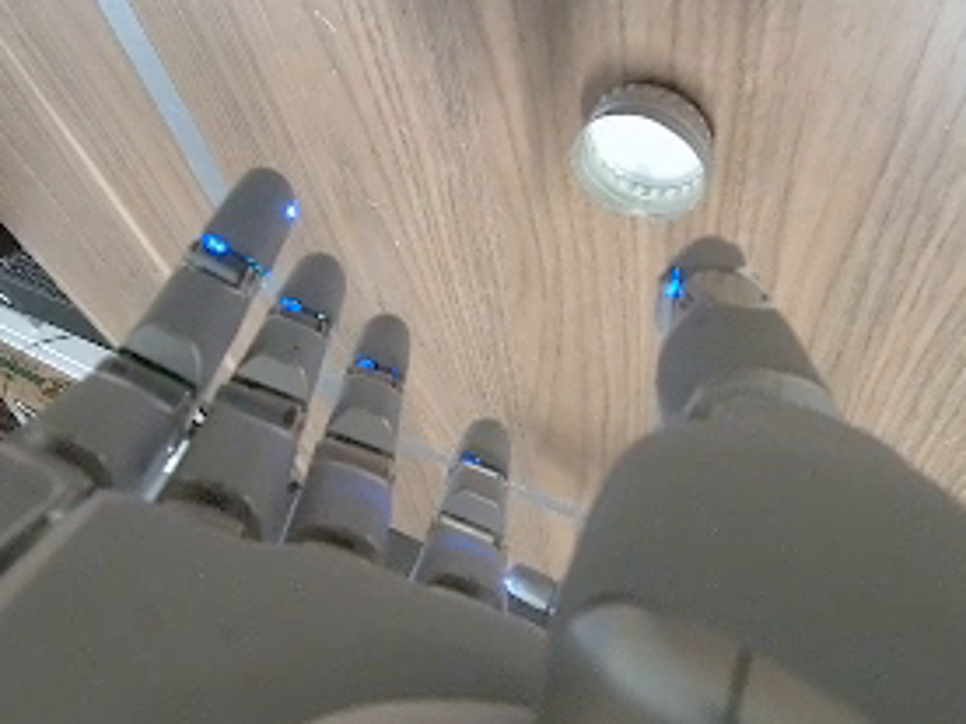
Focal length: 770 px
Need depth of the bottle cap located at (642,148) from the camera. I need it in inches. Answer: Close to 8.6 in.
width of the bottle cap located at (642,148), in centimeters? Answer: Something like 3.9 cm.
